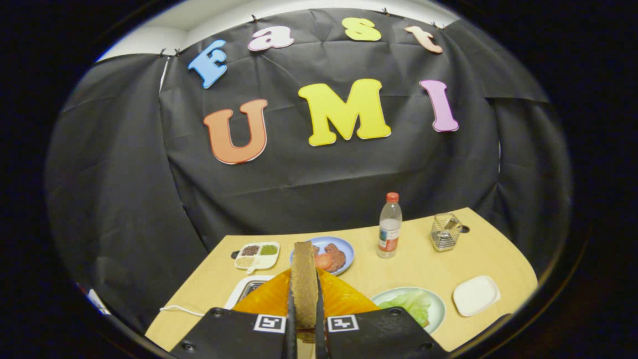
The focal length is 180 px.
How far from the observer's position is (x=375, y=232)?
0.653 metres

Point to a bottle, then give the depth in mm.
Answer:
(389, 225), 450 mm

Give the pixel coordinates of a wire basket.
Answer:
[445, 232]

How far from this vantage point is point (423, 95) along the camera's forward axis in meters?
0.655

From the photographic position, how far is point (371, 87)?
671 mm

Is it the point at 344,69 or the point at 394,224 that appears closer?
the point at 394,224

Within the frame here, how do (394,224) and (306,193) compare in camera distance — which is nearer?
(394,224)

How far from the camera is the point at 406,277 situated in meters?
0.375

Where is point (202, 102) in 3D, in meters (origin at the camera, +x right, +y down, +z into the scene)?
(-0.568, -0.453, 0.660)

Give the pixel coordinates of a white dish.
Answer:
(476, 295)

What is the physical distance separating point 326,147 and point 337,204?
298 mm

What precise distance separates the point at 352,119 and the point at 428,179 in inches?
19.61

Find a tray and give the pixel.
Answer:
(437,303)

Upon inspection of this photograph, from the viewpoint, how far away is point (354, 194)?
2.613 feet

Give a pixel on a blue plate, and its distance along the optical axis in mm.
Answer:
(345,252), 536 mm

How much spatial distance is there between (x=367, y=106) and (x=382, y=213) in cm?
53.0

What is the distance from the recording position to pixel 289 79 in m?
0.667

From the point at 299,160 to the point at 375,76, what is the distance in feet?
1.921

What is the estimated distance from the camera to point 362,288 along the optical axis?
37.6 centimetres

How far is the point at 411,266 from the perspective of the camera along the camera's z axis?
1.362ft

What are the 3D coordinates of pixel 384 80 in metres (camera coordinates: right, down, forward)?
(0.308, -0.529, 0.656)

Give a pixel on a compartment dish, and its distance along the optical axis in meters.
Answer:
(257, 255), 0.554 meters
